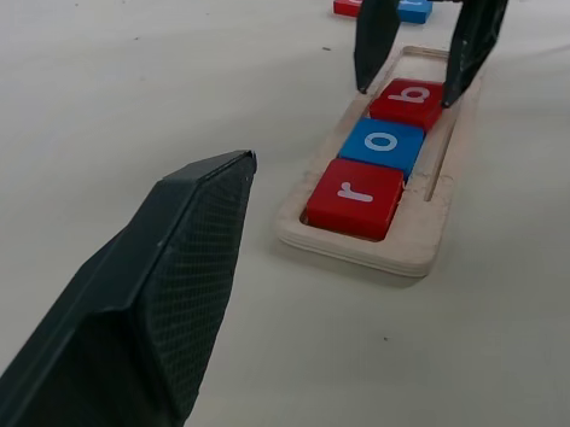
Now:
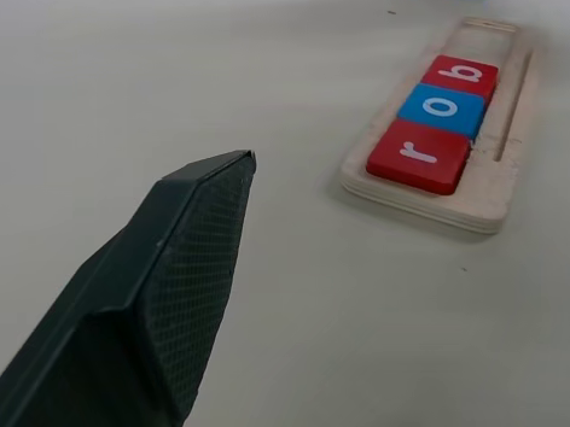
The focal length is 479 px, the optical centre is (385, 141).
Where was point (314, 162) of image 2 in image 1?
[250, 212]
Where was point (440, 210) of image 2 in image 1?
[370, 257]
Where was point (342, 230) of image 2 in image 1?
[276, 284]
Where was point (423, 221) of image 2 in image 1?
[356, 267]
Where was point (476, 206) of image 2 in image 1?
[405, 251]
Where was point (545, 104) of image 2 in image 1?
[478, 134]
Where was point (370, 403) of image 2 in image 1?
out of view
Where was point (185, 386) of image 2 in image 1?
on the gripper
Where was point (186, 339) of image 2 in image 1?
on the gripper
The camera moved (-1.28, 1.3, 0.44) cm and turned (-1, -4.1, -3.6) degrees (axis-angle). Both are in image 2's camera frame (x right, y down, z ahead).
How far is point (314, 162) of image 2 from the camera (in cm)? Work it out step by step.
Same point in image 1: (250, 212)
Lens distortion: small
With the camera's turn undone = (250, 212) rotated by (1, 4.1, 3.6) degrees = (283, 195)
Shift in y = 195 - 162 = 33 px
Pixels from centre = 195 - 141 = 54 px
Depth = (focal length × move down - pixels from centre × move ahead) / shift = (479 × 1.3 - 54 × 0.44) / 33 = (622.7 - 23.76) / 33 = 598.94 / 33 = 18.1 cm
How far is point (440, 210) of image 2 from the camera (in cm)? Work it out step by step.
Same point in image 1: (370, 257)
Lens distortion: small
With the camera's turn undone = (370, 257) rotated by (1, 4.1, 3.6) degrees = (397, 248)
Shift in x = 397 - 440 = -43 px
Pixels from centre = 397 - 385 = 12 px
Depth = (focal length × move right - pixels from centre × move ahead) / shift = (479 × (-1.28) - 12 × 0.44) / (-43) = (-613.12 - 5.28) / (-43) = -618.4 / (-43) = 14.4 cm
